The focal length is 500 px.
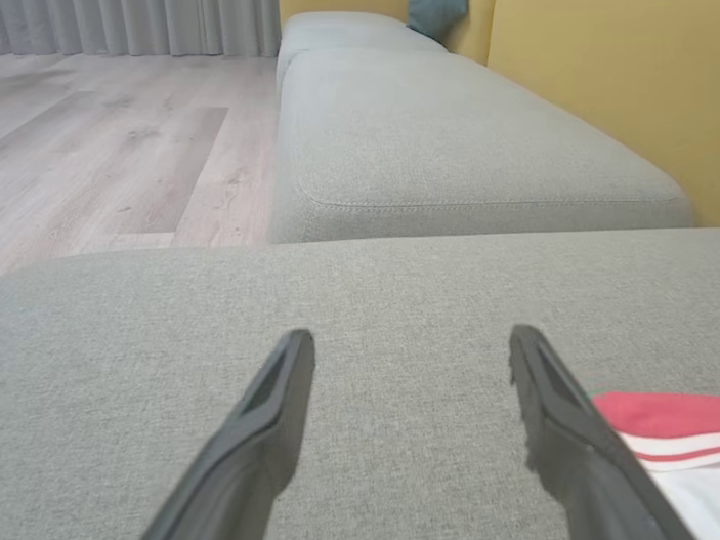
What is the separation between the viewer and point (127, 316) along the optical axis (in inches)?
13.07

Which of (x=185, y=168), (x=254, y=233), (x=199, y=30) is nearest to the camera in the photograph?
(x=254, y=233)

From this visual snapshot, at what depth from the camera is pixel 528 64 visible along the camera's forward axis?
1.256m

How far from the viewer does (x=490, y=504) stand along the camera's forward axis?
0.200 m

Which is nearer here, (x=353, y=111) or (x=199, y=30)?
(x=353, y=111)

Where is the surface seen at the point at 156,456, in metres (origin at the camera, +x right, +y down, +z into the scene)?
(-0.092, 0.085, 0.229)

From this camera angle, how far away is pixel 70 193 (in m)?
1.459

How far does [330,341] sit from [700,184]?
2.175ft

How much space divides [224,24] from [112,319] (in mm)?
3601

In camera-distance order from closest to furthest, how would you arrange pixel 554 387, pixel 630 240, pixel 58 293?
1. pixel 554 387
2. pixel 58 293
3. pixel 630 240

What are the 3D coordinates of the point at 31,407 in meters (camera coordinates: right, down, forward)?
(-0.167, 0.070, 0.263)

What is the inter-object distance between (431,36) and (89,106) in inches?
58.78

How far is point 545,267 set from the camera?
14.87 inches

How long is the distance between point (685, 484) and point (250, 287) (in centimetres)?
28.3

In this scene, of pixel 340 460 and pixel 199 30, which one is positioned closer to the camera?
pixel 340 460

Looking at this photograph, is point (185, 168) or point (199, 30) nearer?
point (185, 168)

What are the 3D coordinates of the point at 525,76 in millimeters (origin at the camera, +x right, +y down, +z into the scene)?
(425, -495, 1267)

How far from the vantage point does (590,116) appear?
0.966 m

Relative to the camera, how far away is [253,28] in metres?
3.485

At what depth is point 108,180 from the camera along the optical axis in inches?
60.87

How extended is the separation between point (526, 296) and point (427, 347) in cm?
9.3

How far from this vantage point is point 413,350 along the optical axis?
28.6cm

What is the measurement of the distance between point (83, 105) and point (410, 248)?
233.2cm
